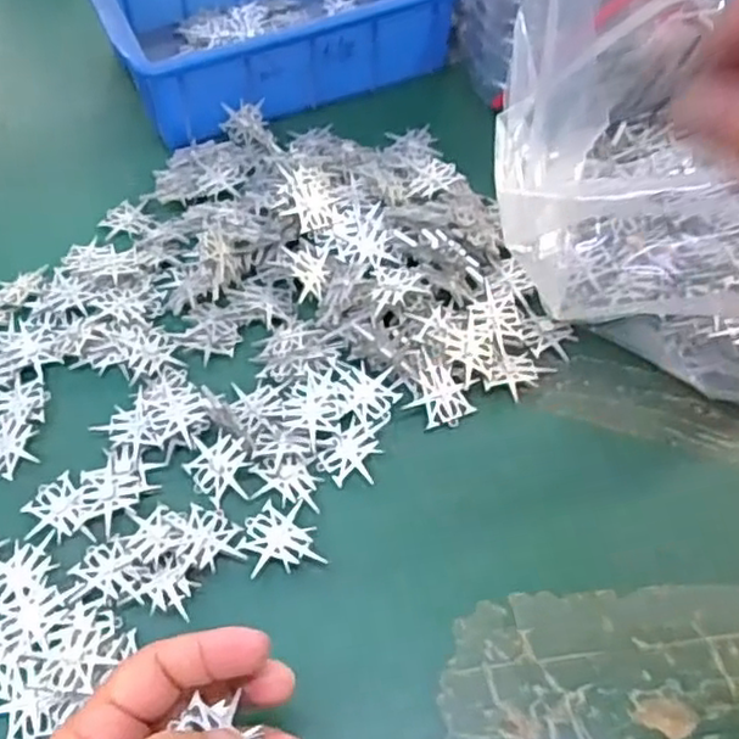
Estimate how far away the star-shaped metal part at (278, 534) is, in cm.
34.5
